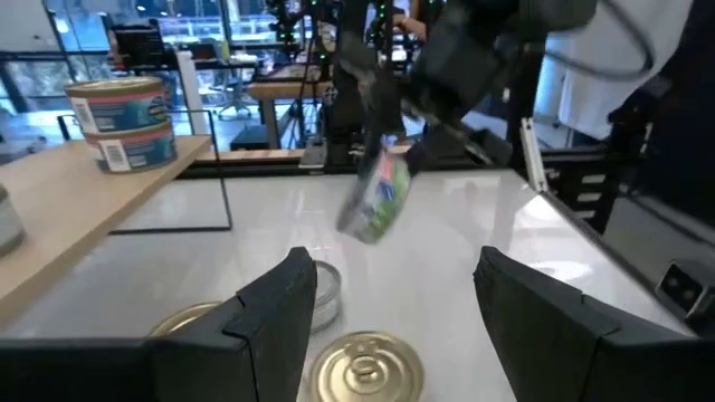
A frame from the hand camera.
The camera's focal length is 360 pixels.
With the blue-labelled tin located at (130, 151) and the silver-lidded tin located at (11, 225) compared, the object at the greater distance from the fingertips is the blue-labelled tin.
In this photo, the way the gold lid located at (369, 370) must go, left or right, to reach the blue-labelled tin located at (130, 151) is left.
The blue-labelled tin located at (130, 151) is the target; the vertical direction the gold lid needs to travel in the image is up.
